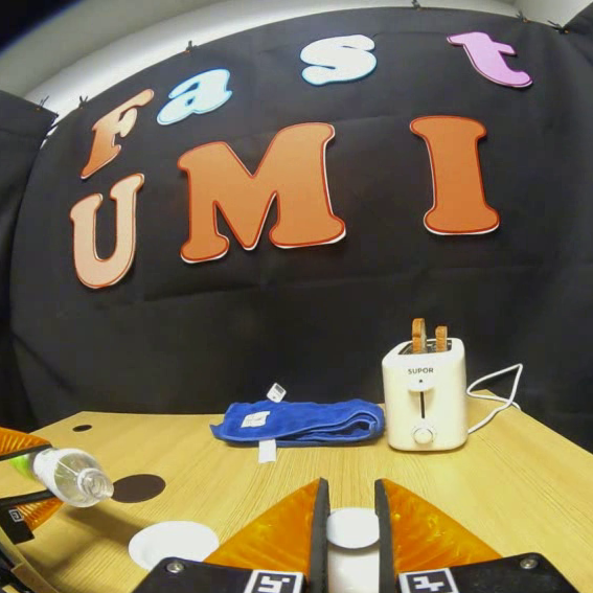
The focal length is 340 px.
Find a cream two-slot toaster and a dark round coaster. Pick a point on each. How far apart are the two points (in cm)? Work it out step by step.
Cream two-slot toaster: pixel (423, 394), depth ≈ 43.4 cm
Dark round coaster: pixel (138, 487), depth ≈ 37.5 cm
Offset in the image plane ≈ 44.0 cm
Depth offset = 43.4 - 37.5 = 5.9 cm
Total distance = sqrt(offset in the image plane^2 + depth offset^2) = sqrt(44.0^2 + 5.9^2) = 44.4 cm
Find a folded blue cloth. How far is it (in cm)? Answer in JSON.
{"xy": [299, 420], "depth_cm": 57.0}
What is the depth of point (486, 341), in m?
0.628
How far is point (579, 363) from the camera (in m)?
0.556
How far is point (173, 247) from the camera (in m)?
0.669
